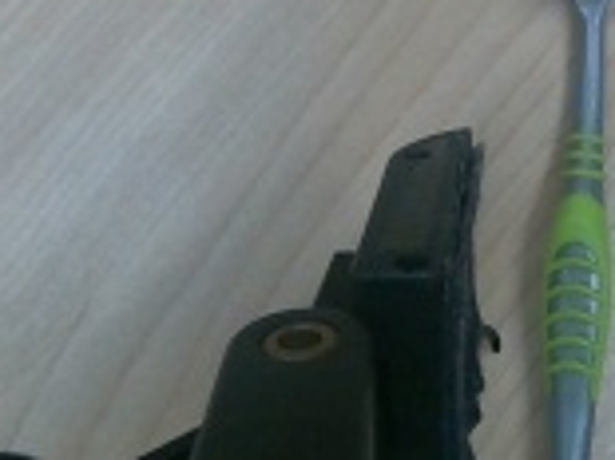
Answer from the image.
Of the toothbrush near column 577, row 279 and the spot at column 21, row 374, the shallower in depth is the toothbrush near column 577, row 279.
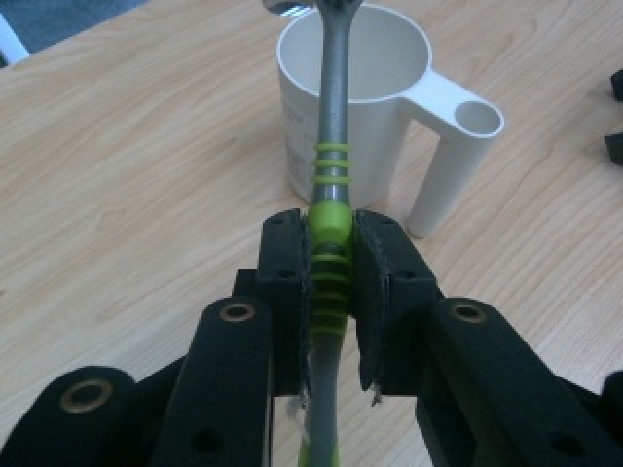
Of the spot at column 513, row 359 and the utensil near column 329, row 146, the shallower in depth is the spot at column 513, row 359.
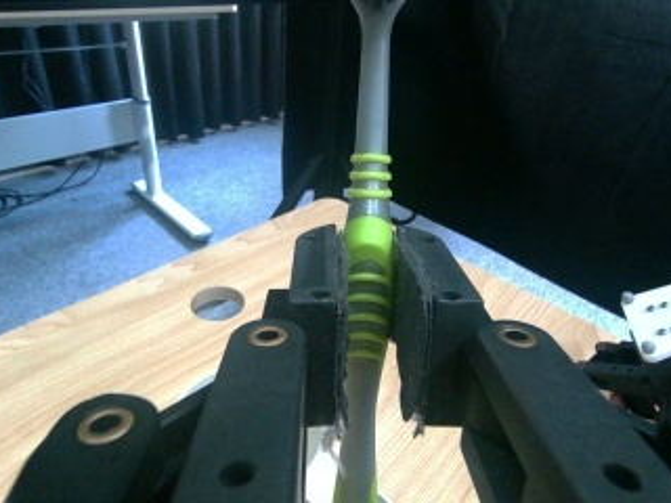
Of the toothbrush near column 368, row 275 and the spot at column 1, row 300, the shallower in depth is the toothbrush near column 368, row 275.
